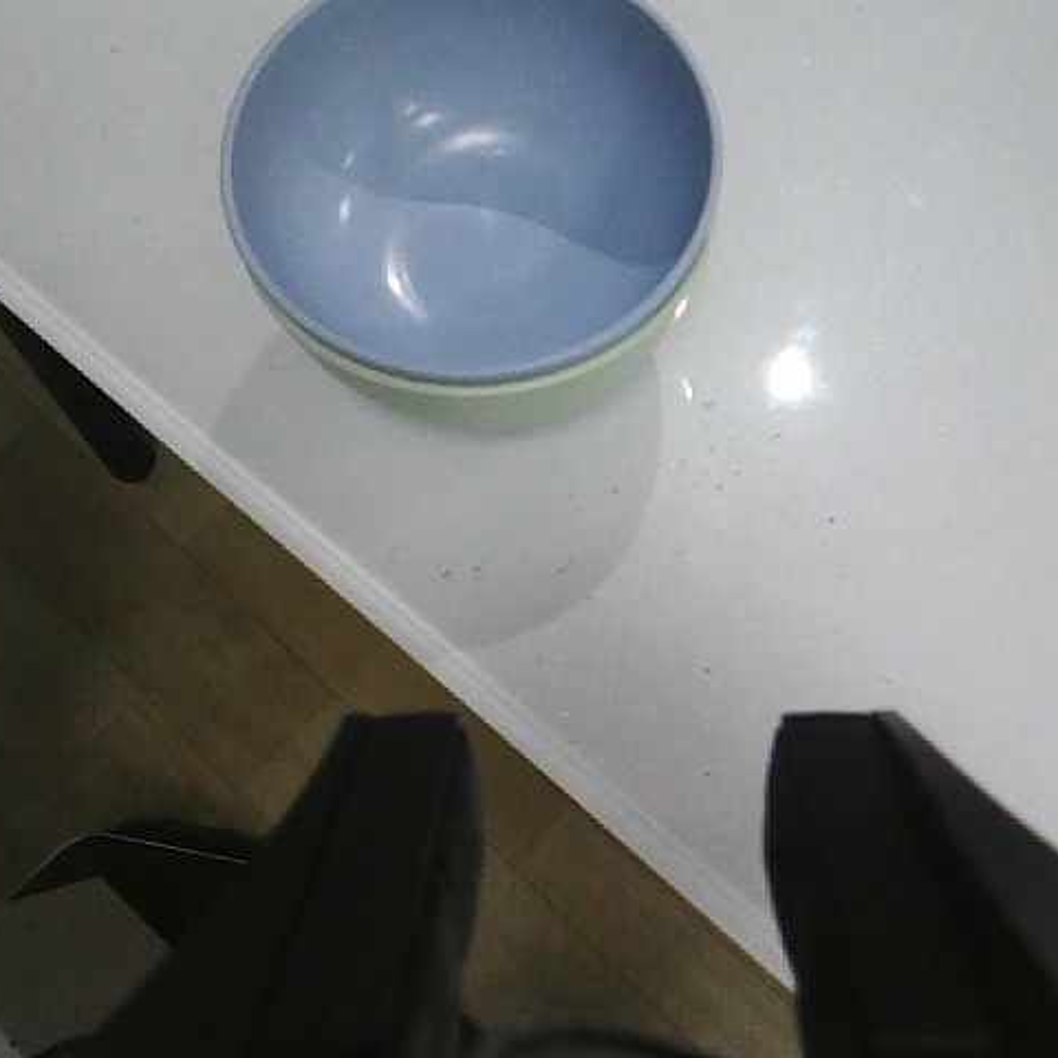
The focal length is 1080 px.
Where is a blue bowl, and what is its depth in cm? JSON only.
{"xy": [468, 186], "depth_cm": 36.4}
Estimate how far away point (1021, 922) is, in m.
0.076
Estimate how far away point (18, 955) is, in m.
0.694
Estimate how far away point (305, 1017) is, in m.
0.073
